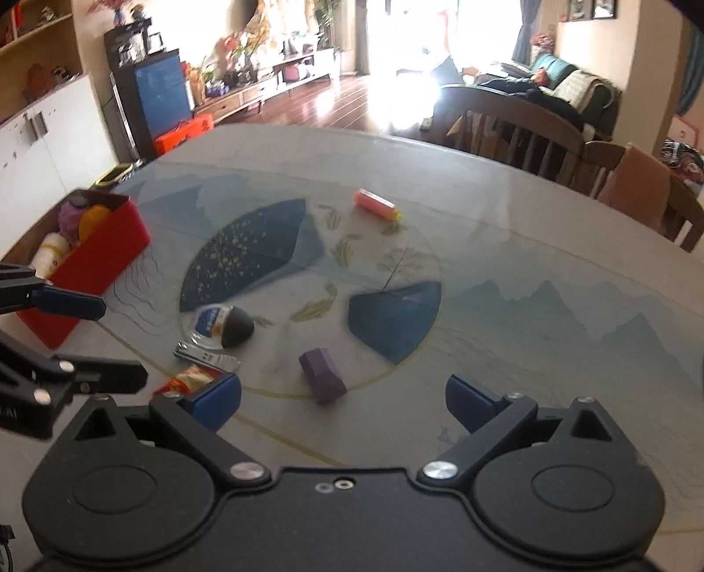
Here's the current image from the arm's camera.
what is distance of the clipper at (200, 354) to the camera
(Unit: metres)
Estimated at 0.228 m.
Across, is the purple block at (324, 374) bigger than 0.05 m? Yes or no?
no
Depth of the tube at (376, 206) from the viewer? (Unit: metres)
About 0.333 m from the camera.
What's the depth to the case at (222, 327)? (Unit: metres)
I'd say 0.234 m.
